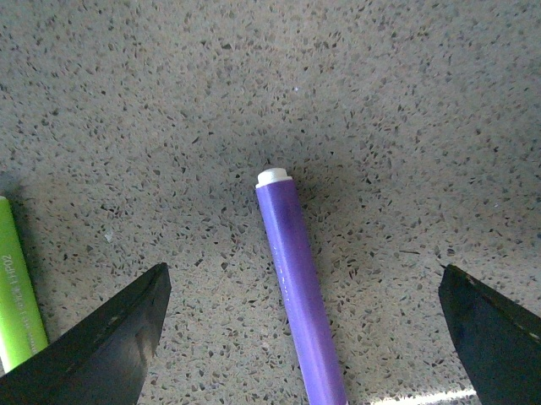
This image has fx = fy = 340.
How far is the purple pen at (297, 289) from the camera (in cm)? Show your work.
Actual size ≈ 1.5 cm
Edges: (281, 293), (318, 284)
Size in pixels = √((318 − 281)² + (293 − 284)²) = 38 px
Depth = focal length × actual size / size in pixels = 340 × 1.5 / 38 = 13.4 cm
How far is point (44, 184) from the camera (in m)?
0.150
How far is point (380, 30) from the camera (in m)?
0.145
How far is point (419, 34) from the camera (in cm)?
14.5
